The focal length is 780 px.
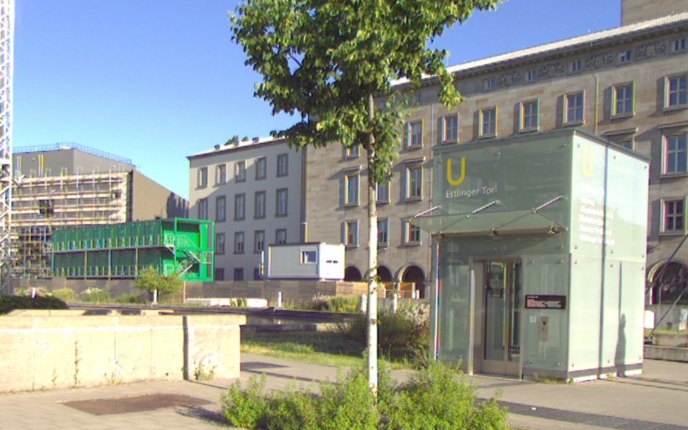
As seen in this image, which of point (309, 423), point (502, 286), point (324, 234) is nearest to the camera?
point (309, 423)

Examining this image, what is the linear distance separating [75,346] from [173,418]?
105 inches

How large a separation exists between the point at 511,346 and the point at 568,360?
2.40m

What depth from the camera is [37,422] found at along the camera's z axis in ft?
23.5

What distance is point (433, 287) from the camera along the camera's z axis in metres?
15.5

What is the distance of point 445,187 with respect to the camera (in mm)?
15712

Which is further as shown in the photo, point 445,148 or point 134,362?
point 445,148

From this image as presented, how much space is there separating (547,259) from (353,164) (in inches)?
2427

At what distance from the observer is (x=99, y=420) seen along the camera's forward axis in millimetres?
7434

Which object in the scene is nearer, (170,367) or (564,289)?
(170,367)

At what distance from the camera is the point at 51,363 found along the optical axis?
945 cm

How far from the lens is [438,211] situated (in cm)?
1585

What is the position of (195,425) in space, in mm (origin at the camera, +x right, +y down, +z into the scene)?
(-1459, 2003, 7432)

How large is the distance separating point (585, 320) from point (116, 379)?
8292mm

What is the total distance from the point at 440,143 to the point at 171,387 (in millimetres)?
7918

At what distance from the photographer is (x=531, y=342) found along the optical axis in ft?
46.8

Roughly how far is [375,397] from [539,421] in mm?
1996

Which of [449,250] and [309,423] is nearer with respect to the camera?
[309,423]

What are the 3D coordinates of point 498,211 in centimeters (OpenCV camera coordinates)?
(259, -2, 1383)

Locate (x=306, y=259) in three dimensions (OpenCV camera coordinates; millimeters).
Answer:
(-3168, 3548, 63927)

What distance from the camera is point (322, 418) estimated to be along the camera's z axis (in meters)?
7.19

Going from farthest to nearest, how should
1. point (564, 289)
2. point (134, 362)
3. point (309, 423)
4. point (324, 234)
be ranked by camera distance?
point (324, 234) → point (564, 289) → point (134, 362) → point (309, 423)

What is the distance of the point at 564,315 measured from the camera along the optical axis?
45.8 feet
